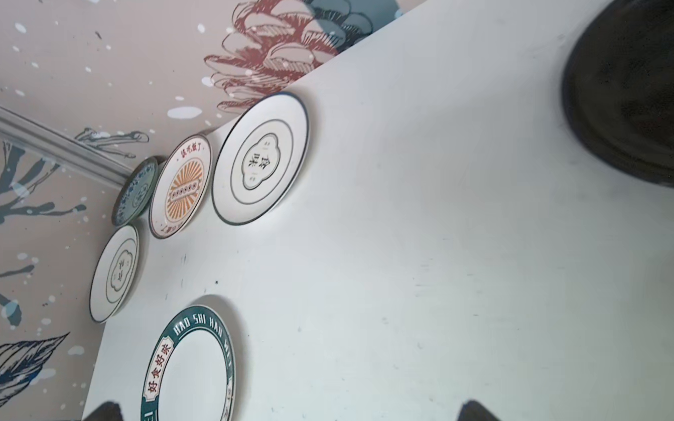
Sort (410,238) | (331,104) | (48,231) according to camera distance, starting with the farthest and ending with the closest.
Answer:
(48,231) → (331,104) → (410,238)

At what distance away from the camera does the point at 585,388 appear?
0.208 meters

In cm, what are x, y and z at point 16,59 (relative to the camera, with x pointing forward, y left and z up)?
(45.5, 48.5, 21.5)

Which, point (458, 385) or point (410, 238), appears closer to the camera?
point (458, 385)

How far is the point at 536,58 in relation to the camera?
29.4 cm

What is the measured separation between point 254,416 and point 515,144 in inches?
12.76

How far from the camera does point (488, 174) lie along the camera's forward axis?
0.282m

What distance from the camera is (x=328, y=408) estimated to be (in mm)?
283

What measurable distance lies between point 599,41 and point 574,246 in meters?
0.130

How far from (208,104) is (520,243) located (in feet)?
1.583

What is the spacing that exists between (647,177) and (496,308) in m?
0.107

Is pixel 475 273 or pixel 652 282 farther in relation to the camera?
pixel 475 273

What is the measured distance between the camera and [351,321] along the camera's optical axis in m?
0.300

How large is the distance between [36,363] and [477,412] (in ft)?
2.429

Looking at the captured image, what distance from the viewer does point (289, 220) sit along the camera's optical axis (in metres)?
0.387

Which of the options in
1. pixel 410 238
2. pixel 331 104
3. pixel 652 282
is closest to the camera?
pixel 652 282

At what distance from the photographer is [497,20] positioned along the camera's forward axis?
12.92 inches

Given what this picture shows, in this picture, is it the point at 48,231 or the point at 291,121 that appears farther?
the point at 48,231

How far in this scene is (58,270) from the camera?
57.7 cm

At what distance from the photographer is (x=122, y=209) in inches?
25.48

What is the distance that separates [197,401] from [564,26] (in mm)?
487

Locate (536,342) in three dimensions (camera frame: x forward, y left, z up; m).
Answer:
(0.227, -0.122, -0.078)

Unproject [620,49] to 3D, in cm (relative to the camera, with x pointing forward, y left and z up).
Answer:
(25.3, -18.2, 9.8)
